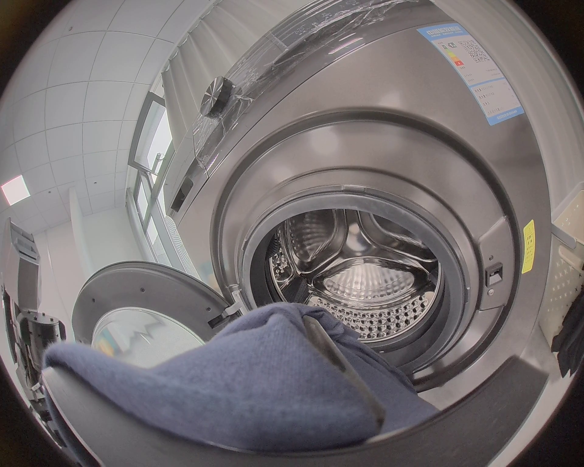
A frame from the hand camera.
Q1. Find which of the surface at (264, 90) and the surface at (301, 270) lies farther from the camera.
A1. the surface at (301, 270)

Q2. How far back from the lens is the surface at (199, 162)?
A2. about 20.5 centimetres

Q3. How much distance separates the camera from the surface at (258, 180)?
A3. about 18.3 centimetres

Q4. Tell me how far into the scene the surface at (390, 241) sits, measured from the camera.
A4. about 38.3 centimetres

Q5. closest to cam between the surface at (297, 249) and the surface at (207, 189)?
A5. the surface at (207, 189)

